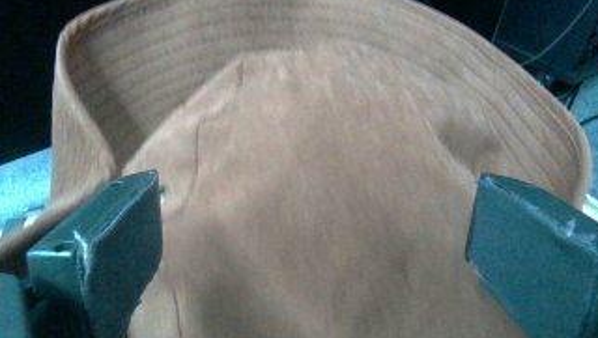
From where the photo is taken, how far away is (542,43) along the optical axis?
4.556 ft

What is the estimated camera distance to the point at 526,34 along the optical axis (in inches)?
54.99

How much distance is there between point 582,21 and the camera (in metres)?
1.296

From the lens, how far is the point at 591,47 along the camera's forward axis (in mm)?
1425

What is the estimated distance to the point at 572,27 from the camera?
1.318m

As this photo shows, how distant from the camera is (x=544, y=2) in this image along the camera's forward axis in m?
1.313
